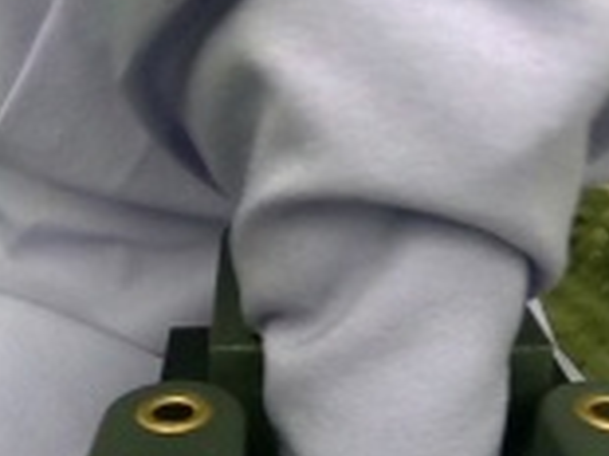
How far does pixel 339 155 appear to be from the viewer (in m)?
0.076

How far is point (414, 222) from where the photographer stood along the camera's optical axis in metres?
0.077

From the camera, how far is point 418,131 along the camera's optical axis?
7.5 centimetres

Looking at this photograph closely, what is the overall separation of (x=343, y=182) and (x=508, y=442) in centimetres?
3.2

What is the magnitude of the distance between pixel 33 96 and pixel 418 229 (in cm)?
7.5

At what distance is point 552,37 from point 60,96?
78 mm

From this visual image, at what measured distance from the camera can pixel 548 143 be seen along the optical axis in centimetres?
7.5

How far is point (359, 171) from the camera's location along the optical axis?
0.076 m

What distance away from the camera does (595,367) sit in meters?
0.217

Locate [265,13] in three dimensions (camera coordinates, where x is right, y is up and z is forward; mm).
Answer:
(-4, 20, 81)

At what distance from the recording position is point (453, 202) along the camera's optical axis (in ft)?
0.245

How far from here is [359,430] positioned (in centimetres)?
7.6

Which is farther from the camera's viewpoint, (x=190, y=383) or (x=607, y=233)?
(x=607, y=233)

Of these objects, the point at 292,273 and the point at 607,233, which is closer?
the point at 292,273

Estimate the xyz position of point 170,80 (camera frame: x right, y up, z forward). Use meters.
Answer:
(-0.015, 0.016, 0.096)

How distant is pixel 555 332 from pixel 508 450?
146 millimetres

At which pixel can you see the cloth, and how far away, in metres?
(383, 442), 0.075 metres
